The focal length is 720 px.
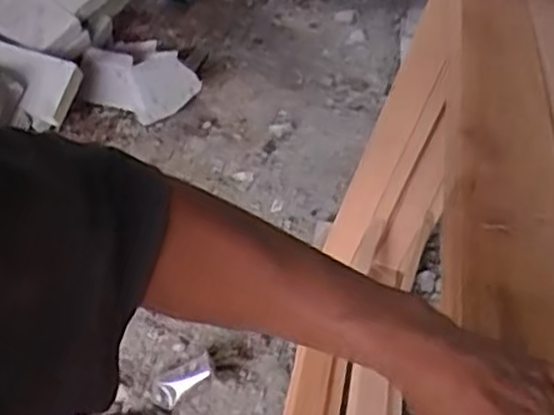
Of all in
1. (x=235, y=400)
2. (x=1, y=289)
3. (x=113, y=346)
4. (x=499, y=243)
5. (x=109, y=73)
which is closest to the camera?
(x=1, y=289)

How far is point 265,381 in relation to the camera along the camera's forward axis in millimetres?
1642

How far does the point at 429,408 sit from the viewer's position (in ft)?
1.35

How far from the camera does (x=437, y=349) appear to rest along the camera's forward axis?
0.41 meters

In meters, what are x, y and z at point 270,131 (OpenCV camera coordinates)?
(-0.023, -0.270, 2.588)

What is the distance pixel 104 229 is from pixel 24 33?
7.924ft

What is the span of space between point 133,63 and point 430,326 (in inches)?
93.67

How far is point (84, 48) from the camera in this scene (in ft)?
8.45

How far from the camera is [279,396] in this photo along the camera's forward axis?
5.270 feet

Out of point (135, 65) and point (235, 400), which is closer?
point (235, 400)

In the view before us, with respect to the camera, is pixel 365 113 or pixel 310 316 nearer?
pixel 310 316

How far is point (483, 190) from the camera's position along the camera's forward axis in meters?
0.73

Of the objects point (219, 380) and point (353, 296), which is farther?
point (219, 380)

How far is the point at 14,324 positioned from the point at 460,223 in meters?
0.46

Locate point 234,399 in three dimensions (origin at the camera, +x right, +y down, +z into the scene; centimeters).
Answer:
(-9.6, 43.4, 161.0)

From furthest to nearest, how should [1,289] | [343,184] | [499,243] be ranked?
1. [343,184]
2. [499,243]
3. [1,289]

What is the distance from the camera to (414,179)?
170.1 centimetres

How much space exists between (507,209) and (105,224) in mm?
494

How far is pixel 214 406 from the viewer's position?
1.59 meters

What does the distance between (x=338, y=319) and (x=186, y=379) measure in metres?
1.25

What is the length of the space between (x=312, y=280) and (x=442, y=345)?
0.08 meters

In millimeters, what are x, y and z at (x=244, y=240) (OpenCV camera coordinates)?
(-18, 19, 403)

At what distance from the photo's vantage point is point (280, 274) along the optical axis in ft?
1.32
